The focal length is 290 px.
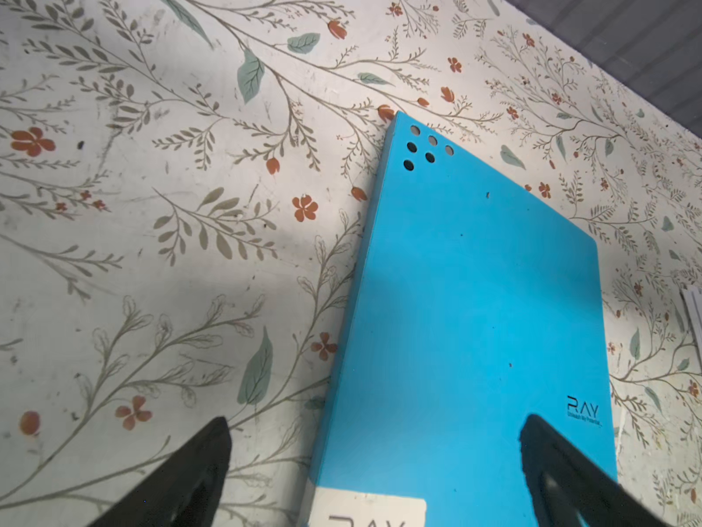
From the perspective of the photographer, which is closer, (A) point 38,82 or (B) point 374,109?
(A) point 38,82

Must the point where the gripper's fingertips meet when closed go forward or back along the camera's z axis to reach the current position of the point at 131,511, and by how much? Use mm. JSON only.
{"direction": "back", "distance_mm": 29}

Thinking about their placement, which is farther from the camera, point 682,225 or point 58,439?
point 682,225

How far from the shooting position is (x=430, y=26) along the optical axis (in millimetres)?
278

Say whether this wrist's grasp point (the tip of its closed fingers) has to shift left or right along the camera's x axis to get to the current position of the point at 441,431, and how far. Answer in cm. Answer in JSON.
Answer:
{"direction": "right", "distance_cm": 4.2}

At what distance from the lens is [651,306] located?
11.04 inches

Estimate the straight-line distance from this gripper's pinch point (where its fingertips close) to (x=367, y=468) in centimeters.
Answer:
6.0

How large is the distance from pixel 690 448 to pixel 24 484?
1.505ft

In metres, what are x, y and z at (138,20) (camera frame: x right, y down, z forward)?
(-0.124, -0.133, 0.185)

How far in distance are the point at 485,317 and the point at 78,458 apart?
8.27 inches

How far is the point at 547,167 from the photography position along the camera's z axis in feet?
0.93

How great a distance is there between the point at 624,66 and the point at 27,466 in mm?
713

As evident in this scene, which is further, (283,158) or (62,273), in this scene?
(283,158)

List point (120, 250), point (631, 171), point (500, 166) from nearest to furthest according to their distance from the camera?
point (120, 250) < point (500, 166) < point (631, 171)

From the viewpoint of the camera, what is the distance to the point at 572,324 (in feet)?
0.71

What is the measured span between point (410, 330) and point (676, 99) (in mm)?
647

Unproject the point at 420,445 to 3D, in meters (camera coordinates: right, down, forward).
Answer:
(0.037, 0.088, 0.150)

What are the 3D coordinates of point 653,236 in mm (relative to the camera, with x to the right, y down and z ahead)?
(357, -30, 318)

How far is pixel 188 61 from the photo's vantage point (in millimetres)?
188

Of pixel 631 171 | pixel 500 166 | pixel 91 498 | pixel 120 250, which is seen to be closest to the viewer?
pixel 91 498

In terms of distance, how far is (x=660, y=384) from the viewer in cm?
25.4

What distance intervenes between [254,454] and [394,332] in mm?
87

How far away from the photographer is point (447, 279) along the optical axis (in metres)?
0.18

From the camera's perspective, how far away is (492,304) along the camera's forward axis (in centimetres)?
19.2

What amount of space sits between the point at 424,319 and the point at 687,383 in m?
0.32

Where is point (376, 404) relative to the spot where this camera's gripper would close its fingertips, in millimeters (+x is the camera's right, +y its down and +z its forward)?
(6, 16, 54)

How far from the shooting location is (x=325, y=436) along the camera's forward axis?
0.454 feet
